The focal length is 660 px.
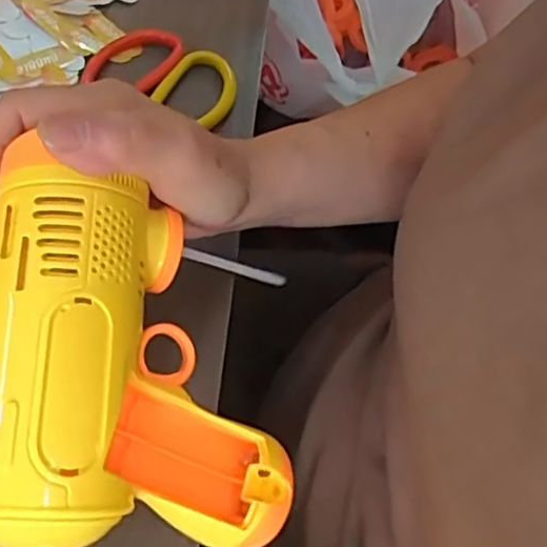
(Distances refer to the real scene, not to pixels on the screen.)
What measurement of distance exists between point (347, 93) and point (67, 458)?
19.76 inches

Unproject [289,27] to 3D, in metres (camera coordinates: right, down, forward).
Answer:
(0.015, -0.240, 0.622)

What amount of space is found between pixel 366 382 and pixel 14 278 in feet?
0.56

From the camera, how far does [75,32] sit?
397 millimetres

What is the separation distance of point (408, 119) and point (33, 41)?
0.23m

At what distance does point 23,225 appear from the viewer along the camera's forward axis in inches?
8.57

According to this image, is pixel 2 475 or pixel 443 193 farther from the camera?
pixel 443 193

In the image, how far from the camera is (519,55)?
9.44 inches

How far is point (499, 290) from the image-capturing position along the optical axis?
21.9 cm

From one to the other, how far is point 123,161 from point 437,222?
0.12m

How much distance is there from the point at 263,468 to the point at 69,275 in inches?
4.09

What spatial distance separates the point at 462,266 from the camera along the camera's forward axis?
0.23 metres

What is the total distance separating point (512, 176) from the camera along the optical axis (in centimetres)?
22.4

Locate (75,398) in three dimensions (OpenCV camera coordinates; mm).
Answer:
(-64, 39, 209)

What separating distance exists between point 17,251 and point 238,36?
0.888ft

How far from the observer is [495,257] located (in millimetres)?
223

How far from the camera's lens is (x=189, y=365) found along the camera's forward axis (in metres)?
0.26

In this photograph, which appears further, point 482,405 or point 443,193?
point 443,193

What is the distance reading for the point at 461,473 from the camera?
21.0 centimetres

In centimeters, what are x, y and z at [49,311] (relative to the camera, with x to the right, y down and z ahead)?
(-7.3, 1.2, 21.0)
